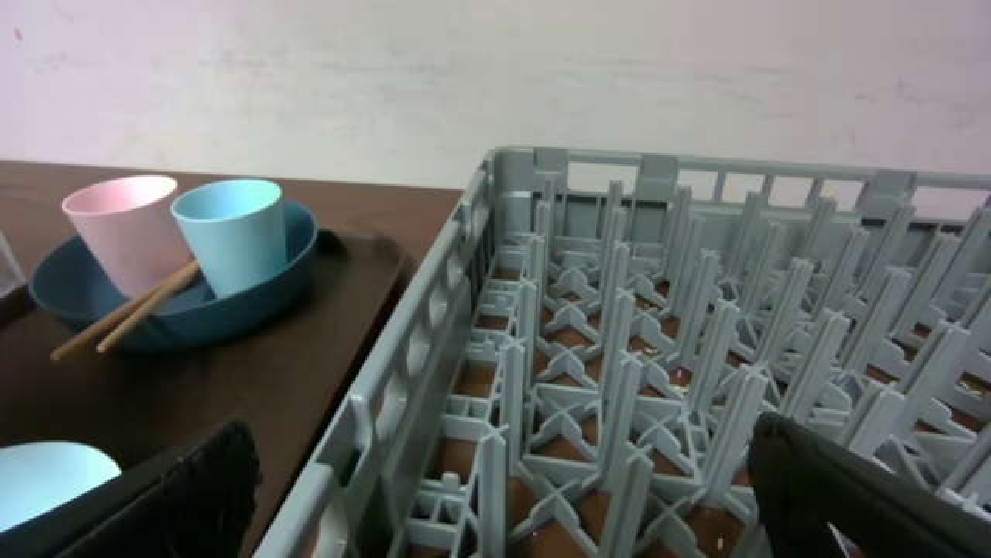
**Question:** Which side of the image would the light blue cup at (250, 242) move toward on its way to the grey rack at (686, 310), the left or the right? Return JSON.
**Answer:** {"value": "right"}

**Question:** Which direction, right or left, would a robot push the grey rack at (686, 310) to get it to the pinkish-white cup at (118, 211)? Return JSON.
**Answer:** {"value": "left"}

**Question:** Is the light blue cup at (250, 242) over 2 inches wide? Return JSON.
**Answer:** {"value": true}

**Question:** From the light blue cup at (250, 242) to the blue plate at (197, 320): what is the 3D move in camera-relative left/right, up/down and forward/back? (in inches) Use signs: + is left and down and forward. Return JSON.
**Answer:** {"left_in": 1.0, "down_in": 2.1, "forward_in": -0.9}

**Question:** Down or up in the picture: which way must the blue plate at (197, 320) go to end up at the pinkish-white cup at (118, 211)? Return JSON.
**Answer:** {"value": "up"}

